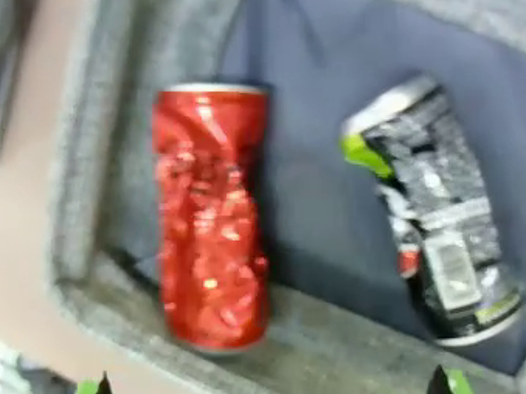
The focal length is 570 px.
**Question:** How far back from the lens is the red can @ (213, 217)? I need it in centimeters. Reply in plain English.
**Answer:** The distance between the lens and the red can @ (213, 217) is 25.5 cm.

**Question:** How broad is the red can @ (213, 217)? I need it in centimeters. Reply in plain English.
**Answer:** The red can @ (213, 217) is approximately 4.8 cm in width.

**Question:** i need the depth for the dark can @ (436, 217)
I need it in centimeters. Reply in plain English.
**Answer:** The dark can @ (436, 217) appears at a camera distance of 22.9 cm.

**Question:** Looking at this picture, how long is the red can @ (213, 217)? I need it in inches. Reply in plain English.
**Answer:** The longest side of the red can @ (213, 217) is approximately 4.8 in.

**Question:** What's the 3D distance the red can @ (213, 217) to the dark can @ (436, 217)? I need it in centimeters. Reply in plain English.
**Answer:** The Euclidean distance from the red can @ (213, 217) to the dark can @ (436, 217) measures 9.8 cm.

